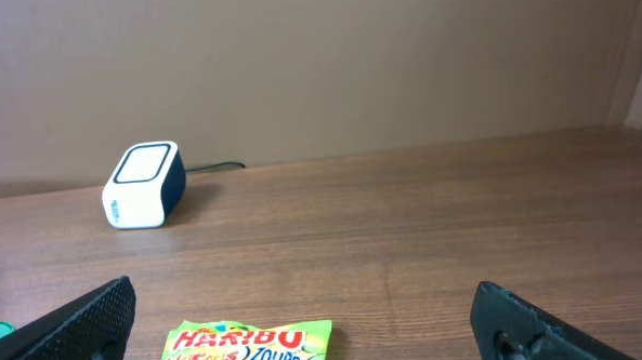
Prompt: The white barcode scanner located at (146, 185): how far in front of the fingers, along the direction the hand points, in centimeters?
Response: approximately 36cm

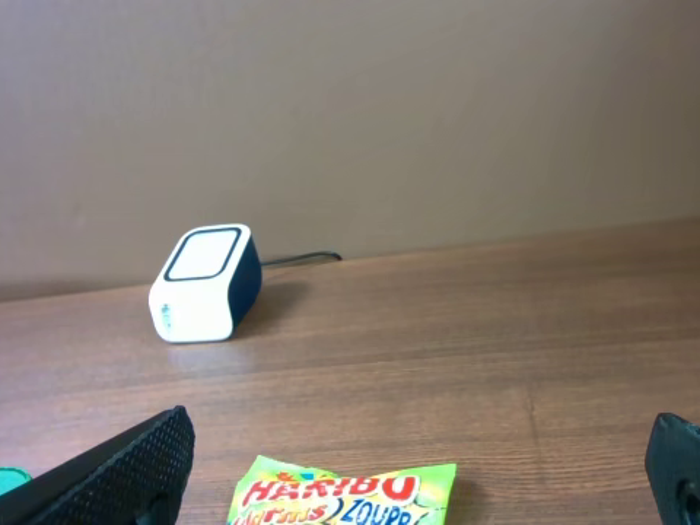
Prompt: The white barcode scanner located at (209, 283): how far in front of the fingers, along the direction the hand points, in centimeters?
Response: approximately 36cm

